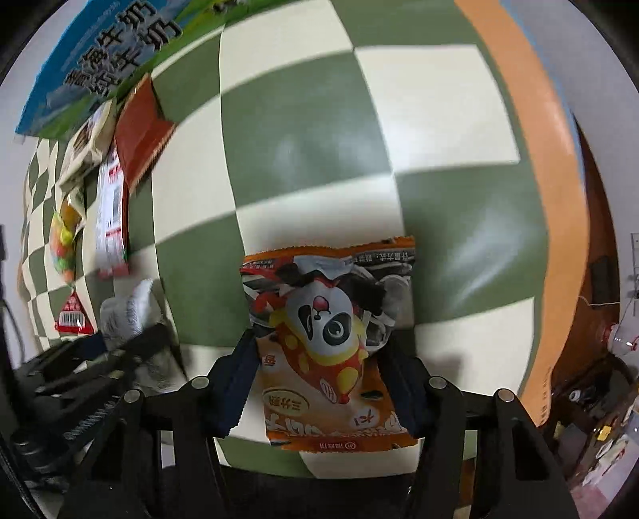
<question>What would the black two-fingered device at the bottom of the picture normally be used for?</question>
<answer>Gripping and picking up objects</answer>
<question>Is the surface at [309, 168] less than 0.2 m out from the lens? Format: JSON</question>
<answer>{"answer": true}</answer>
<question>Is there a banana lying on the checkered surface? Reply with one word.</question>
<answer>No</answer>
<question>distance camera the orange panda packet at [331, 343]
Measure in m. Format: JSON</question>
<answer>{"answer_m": 0.100}</answer>
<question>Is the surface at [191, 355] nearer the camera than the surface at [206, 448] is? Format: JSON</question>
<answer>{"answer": false}</answer>
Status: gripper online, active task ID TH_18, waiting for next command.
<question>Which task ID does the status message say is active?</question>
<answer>TH_18</answer>
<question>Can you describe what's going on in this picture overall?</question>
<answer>A black gripper is reaching over a green and cream checkered surface with an orange edge, with its fingers around an orange packet that has a cartoon panda on it. More packaged items are scattered along the left side, including a large blue and green bag at the top. Some clutter is visible off to the right.</answer>
